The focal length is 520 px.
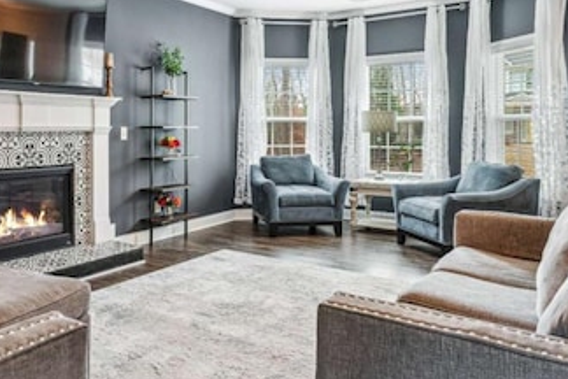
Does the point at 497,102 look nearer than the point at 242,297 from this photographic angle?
No

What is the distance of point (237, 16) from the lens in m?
6.49

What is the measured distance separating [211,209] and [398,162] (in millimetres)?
2399

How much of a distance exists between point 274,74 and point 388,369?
578 centimetres

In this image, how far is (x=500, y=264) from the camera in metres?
2.92

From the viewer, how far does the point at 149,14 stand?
513cm

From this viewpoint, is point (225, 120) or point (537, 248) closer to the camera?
point (537, 248)

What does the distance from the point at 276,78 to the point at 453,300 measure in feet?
16.7

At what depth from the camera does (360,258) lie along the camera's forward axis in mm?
5043

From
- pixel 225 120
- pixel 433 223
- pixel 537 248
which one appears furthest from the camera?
pixel 225 120

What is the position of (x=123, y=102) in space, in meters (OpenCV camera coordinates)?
(-1.60, -0.86, 4.93)

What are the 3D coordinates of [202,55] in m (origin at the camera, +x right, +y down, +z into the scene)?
(-0.98, -1.60, 6.00)

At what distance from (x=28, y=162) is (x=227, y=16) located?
135 inches

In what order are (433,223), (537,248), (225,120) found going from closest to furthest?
(537,248)
(433,223)
(225,120)

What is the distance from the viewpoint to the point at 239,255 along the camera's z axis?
4.86 metres

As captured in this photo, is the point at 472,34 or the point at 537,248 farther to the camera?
the point at 472,34

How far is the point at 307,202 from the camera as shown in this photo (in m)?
5.88

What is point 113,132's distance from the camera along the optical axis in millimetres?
4840

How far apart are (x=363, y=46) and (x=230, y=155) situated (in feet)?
7.08

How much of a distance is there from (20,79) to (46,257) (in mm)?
1439

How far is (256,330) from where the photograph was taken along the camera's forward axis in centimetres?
311

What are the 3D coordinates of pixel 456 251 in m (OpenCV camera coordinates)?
(0.91, 0.32, 3.12)

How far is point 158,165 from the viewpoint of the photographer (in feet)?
18.0
